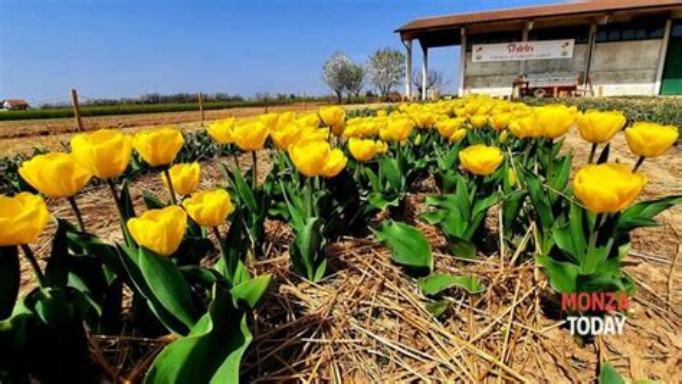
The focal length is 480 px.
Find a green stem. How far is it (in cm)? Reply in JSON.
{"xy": [120, 210], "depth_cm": 56.2}
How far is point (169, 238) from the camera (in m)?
0.50
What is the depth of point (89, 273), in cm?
55.7
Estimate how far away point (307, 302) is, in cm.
73.1
